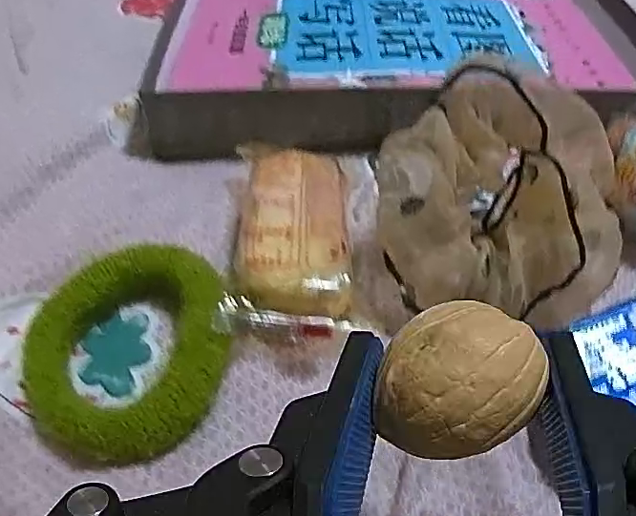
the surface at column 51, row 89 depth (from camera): 31.5 cm
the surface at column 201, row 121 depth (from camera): 28.0 cm
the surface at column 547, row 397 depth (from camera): 9.8 cm
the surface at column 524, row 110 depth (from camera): 20.1 cm
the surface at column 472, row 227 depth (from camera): 20.4 cm
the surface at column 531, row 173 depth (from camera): 19.5 cm
